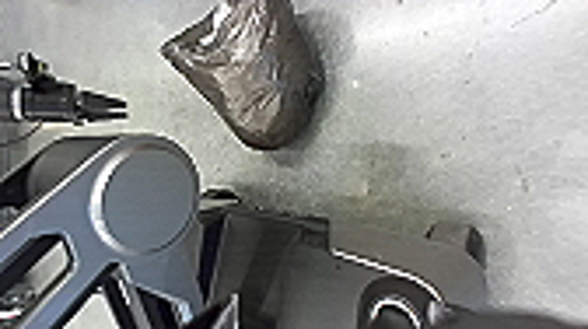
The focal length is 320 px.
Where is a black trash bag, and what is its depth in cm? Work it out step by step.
Pixel: (243, 57)
Edges: (214, 105), (297, 30)
Span in the image = √((297 − 214)² + (105 − 30)²) = 112 px
True span ≈ 22.8 cm
Depth = focal length × true span ÷ span in the image = 320 × 22.8 ÷ 112 = 65.1 cm
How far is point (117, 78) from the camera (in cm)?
132.2
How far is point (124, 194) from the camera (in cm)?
31.1
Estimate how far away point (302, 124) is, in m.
0.686
